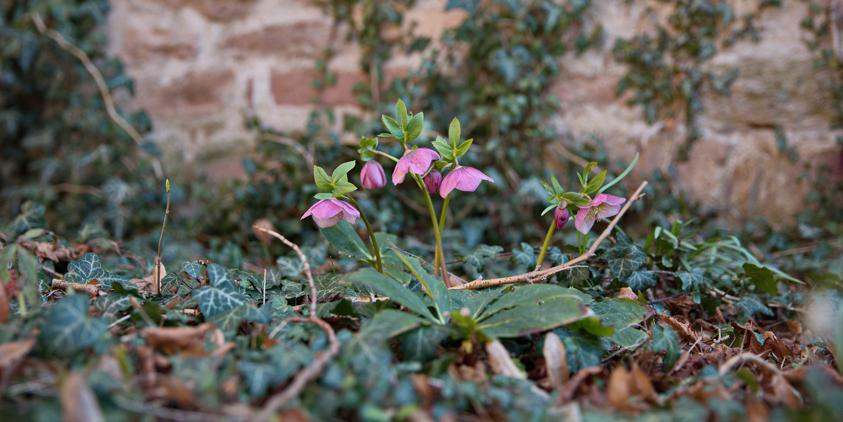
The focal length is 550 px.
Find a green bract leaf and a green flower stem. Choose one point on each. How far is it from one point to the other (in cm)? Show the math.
Green bract leaf: pixel (391, 291), depth ≈ 52.3 cm
Green flower stem: pixel (436, 232), depth ≈ 60.1 cm
Offset in the image plane ≈ 7.0 cm
Depth offset = 60.1 - 52.3 = 7.8 cm
Straight-line distance = √(offset in the image plane² + depth offset²) = √(7.0² + 7.8²) = 10.5 cm
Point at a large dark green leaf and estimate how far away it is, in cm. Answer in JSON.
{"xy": [534, 317], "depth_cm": 50.9}
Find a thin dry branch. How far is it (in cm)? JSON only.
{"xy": [561, 267], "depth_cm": 64.4}
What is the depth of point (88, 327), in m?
0.458
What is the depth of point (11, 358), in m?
0.434
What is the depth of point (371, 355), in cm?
45.6
